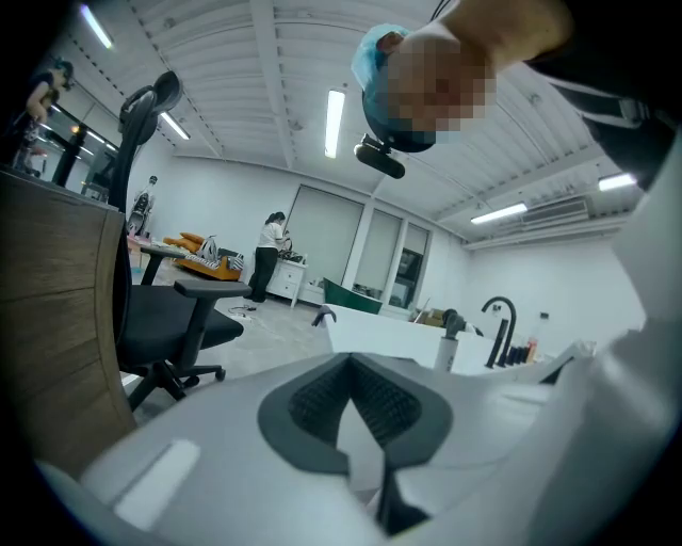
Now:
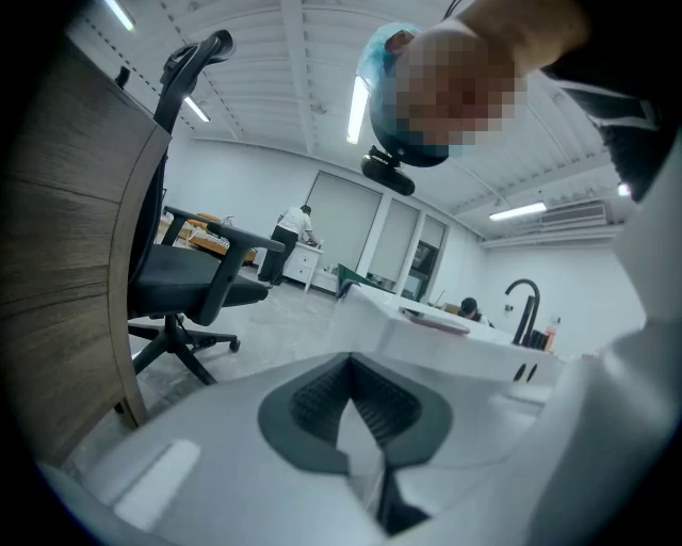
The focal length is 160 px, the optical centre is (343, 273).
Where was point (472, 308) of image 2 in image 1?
[454, 319]
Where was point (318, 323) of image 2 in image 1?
[303, 342]
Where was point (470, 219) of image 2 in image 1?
[452, 223]
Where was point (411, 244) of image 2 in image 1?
[396, 252]
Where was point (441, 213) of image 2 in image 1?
[424, 220]
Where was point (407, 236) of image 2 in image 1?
[391, 244]
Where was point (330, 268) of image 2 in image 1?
[316, 281]
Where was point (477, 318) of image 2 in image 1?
[462, 326]
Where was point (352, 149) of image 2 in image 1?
[330, 163]
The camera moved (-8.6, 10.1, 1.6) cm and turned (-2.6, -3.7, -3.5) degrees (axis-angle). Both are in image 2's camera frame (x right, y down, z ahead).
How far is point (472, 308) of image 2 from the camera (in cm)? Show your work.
Same point in image 1: (454, 319)
Lens distortion: too large to triangulate
Estimated depth: about 136.9 cm
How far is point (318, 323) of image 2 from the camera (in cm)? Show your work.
Same point in image 1: (303, 342)
Lens distortion: small
Corrected for the turn = (303, 342) rotated by (2.6, 3.7, 3.5) degrees = (311, 330)
Disparity in x = 311 - 318 = -7 px, too small to triangulate
Estimated depth: about 155.3 cm
